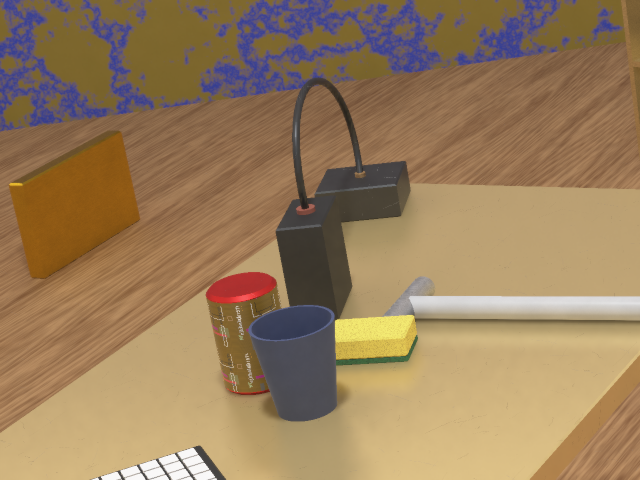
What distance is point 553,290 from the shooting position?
1977 millimetres

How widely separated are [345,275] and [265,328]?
27.3 centimetres

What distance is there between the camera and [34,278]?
13.604 feet

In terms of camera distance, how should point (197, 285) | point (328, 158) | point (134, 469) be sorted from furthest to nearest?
point (328, 158) → point (197, 285) → point (134, 469)

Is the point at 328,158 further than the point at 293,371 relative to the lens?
Yes

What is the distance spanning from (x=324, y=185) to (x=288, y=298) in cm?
35.1

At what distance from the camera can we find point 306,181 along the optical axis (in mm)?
4481

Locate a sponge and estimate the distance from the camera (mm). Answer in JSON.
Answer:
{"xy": [375, 340], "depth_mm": 1863}

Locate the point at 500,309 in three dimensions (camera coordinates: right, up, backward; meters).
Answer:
(0.191, -0.074, -1.909)

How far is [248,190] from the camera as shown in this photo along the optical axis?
4.493 m

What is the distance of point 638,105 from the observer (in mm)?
2749

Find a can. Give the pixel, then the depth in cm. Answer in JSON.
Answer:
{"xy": [233, 325], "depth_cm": 182.3}

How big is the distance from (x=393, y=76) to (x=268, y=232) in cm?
125.1

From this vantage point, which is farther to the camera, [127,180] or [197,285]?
[127,180]

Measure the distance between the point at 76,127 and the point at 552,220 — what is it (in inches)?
131.53

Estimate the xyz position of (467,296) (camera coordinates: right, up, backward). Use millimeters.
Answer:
(159, -61, -1935)

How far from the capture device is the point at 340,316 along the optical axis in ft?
6.599

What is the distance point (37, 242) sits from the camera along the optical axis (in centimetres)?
409.8

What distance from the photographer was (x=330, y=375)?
5.799 ft
